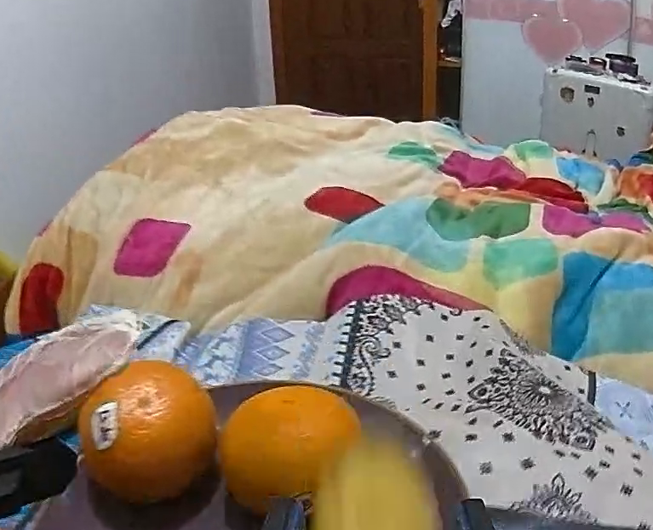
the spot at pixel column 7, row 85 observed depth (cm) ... 128.9
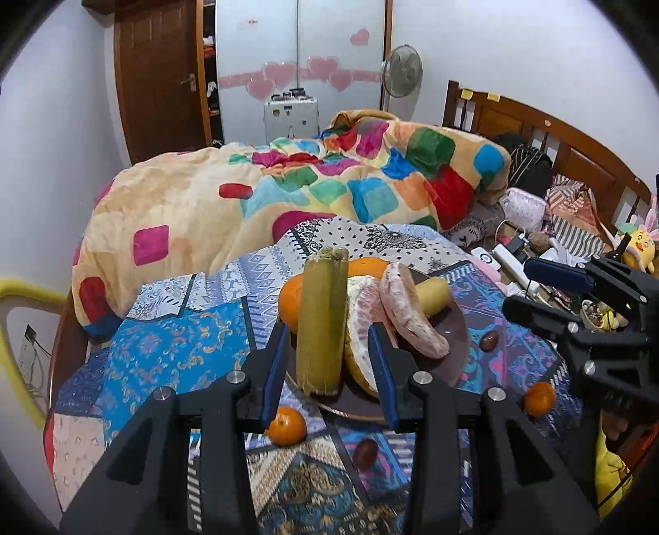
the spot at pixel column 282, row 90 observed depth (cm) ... 159.2
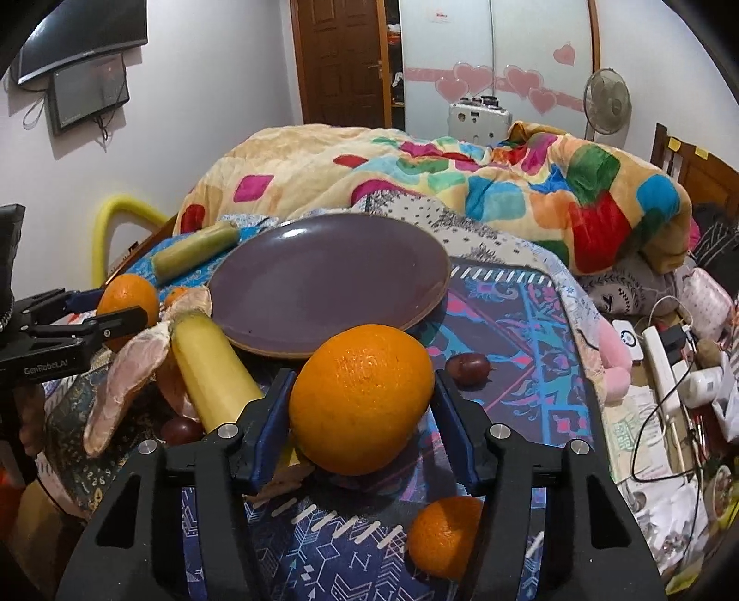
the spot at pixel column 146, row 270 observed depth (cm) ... 29.8
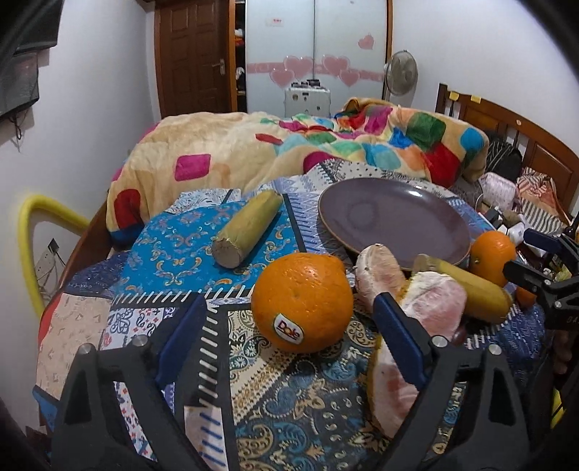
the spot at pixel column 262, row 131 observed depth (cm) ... 66.0
